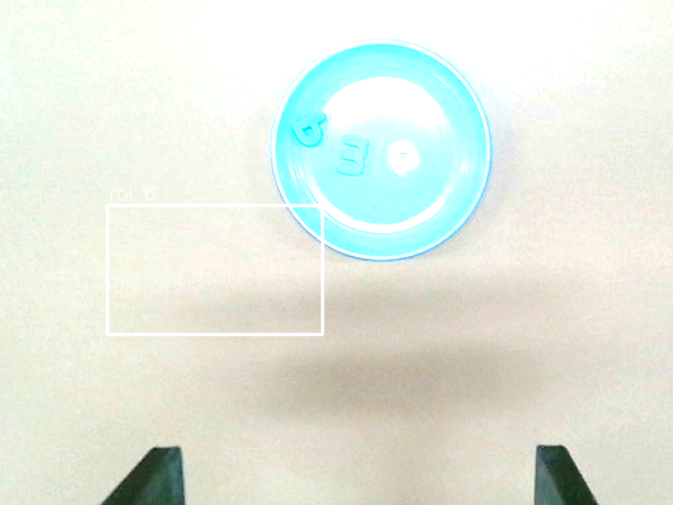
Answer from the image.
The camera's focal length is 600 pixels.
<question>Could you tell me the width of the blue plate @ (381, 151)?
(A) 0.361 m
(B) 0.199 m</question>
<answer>(B)</answer>
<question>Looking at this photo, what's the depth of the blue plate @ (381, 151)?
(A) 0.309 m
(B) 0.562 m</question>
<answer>(B)</answer>
